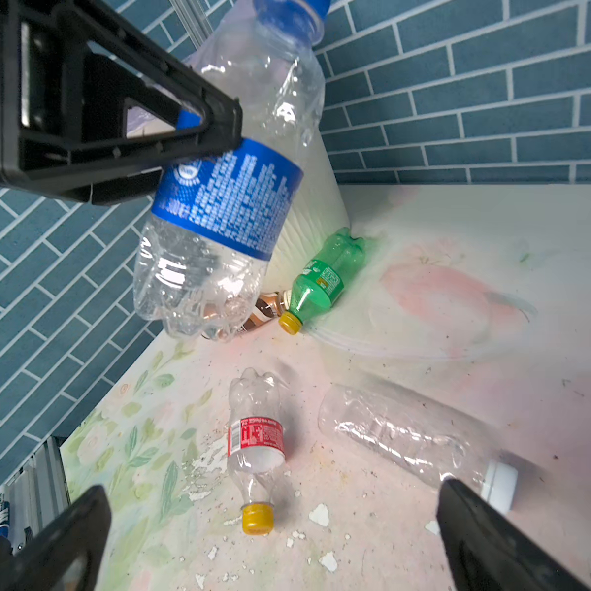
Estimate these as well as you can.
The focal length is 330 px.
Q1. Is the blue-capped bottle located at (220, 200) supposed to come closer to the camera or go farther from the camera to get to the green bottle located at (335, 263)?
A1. Farther.

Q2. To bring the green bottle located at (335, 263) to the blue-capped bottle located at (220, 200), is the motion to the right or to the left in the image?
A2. Left.

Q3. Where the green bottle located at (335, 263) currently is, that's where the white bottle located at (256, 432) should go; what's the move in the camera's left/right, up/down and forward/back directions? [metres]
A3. Right by 0.104 m, up by 0.177 m and forward by 0.111 m.

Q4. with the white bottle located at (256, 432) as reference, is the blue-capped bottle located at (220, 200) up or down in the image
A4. Up.

